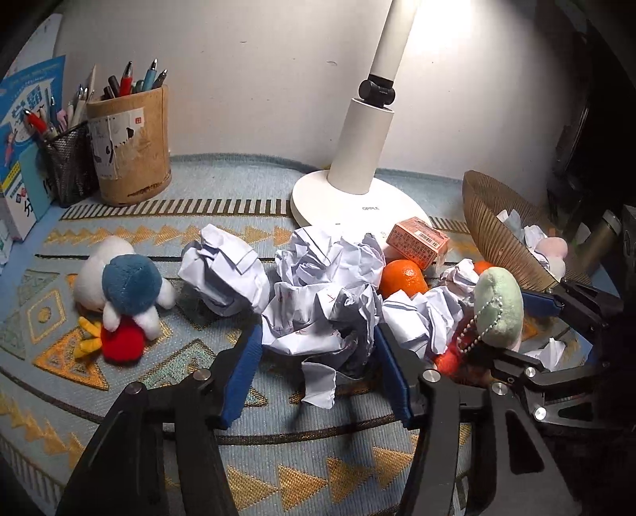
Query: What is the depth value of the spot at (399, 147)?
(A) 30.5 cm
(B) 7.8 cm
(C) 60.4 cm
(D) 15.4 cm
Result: A
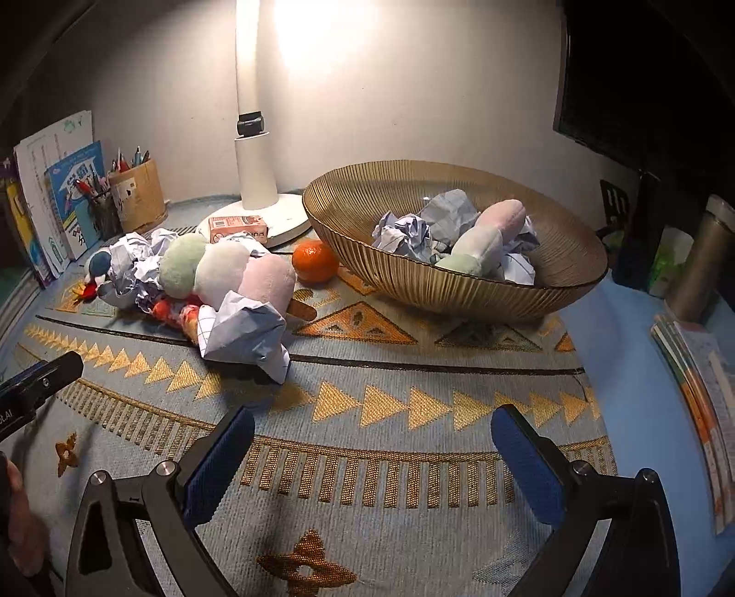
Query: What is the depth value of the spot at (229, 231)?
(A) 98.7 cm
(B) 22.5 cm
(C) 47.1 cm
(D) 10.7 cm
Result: B
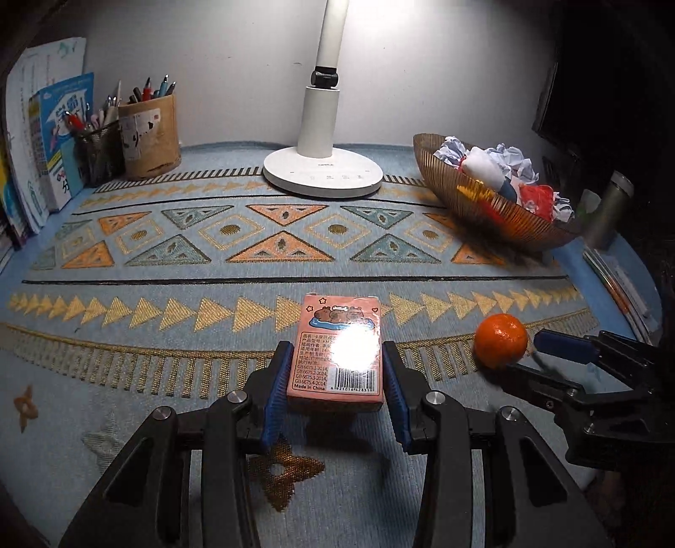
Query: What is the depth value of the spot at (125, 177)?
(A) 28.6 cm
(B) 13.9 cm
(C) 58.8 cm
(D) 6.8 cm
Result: A
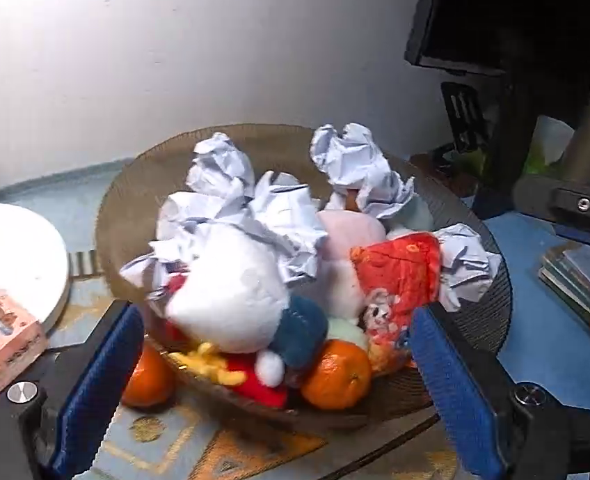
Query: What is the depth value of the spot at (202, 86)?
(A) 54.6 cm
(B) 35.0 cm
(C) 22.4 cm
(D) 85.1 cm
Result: B
